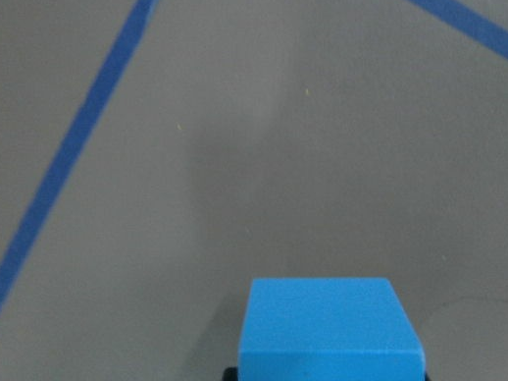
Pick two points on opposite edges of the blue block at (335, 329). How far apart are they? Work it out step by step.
Real span: about 4.8 cm
Endpoints: (242, 329), (412, 329)
Span in pixels = 412 - 242 = 170 px
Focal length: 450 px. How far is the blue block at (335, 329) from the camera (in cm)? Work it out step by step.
Distance from the camera = focal length * real span / span in pixels = 450 * 4.8 / 170 = 12.7 cm
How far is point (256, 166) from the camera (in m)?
0.20
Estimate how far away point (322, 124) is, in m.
0.20
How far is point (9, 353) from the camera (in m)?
0.21
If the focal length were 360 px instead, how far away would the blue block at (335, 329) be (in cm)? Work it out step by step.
Distance from the camera = focal length * real span / span in pixels = 360 * 4.8 / 170 = 10.2 cm
